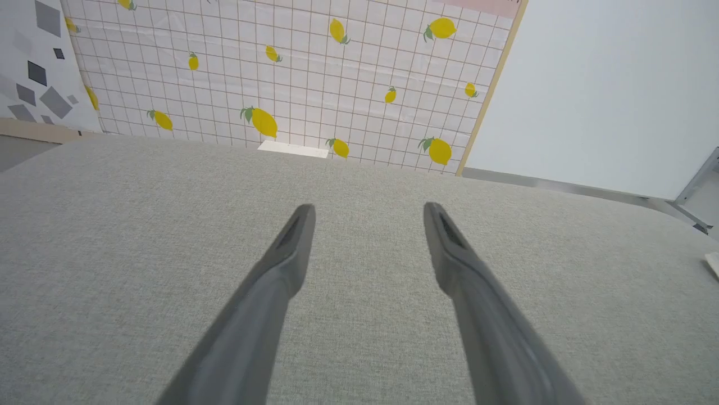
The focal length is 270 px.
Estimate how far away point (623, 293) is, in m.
0.261
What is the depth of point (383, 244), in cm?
26.7
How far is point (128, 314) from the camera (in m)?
0.177
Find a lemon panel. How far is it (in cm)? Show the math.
Pixel: (281, 67)
Opposite edges: (84, 79), (493, 88)
Size in the image = sqrt((493 - 84)**2 + (88 - 79)**2) = 409 px
Real size ~ 127.6 cm
Depth = focal length * real size / size in the image = 270 * 127.6 / 409 = 84.2 cm
